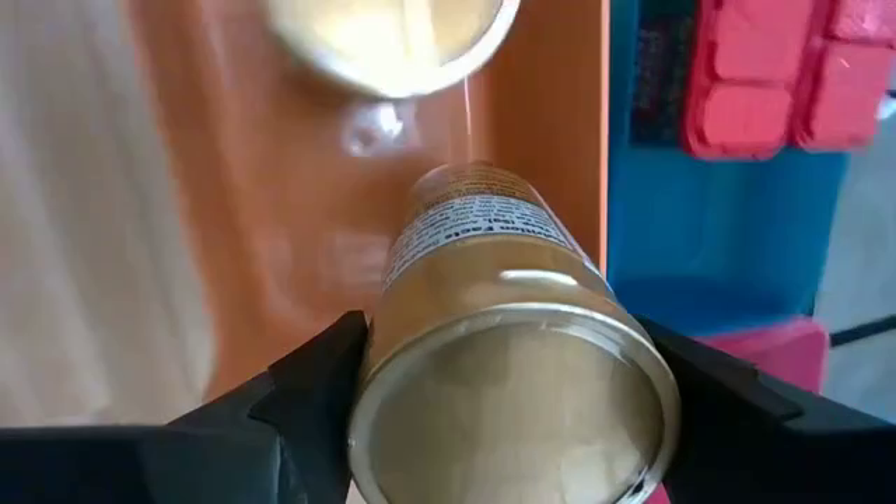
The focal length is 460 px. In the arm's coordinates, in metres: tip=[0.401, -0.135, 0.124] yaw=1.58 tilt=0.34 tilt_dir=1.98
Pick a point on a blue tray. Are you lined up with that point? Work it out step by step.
Blue tray: at (720, 224)
Spot straight below the gripper: (497, 331)
Gap right in the picture ≈ 0.195 m
Gap up in the picture ≈ -0.002 m
Picture right, in the arm's axes = (cos(yaw), sin(yaw)) = (cos(1.58), sin(1.58)) = (-0.009, 1.000)
Picture up, in the arm's axes = (-sin(yaw), cos(yaw)) = (-1.000, -0.009)
Move = gap right × picture right + gap up × picture up = 0.195 × (-0.009, 1.000) + (-0.002) × (-1.000, -0.009) = (0.000, 0.195) m
Goal = tip + move = (0.401, -0.135) + (0.000, 0.195) = (0.401, 0.060) m
Length of the move = √(0.000² + 0.195²) = 0.195 m
Lined up (within 0.02 m)? 0.195 ≥ 0.02, so no
